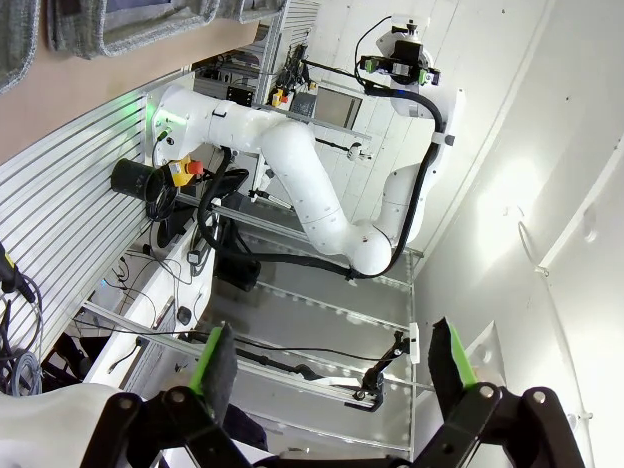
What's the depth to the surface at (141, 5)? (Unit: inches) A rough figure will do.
15
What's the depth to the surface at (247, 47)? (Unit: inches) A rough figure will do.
70
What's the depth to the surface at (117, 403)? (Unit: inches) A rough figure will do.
3
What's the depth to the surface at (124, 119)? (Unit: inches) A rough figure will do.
27
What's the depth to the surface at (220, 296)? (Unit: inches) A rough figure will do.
124
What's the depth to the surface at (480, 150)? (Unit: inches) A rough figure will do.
133
